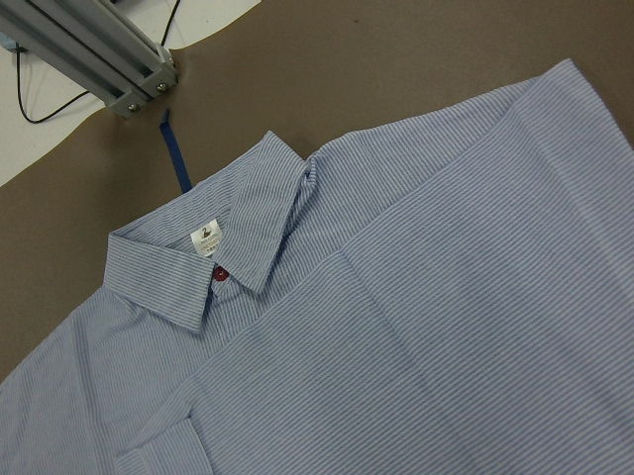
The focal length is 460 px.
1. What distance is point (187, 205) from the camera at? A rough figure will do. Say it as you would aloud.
thirty-seven centimetres
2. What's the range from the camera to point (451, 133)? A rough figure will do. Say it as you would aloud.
thirty-one centimetres
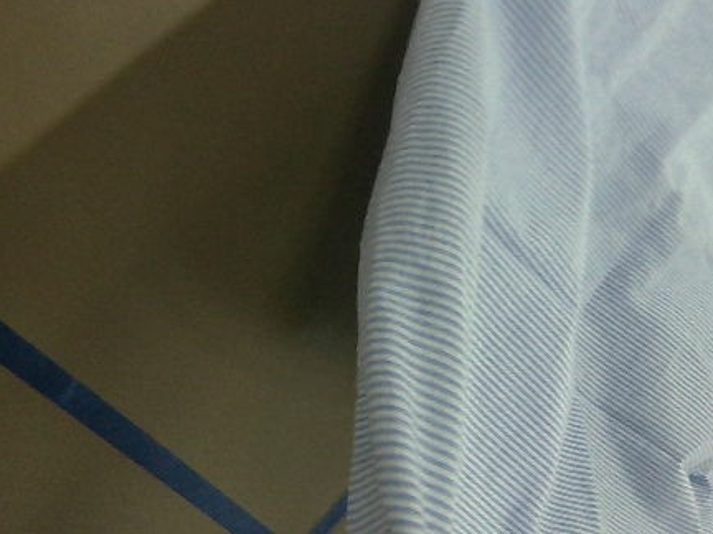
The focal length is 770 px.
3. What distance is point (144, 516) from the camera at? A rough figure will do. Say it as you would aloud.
twenty-six centimetres
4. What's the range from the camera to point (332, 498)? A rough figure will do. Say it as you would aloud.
thirty-one centimetres
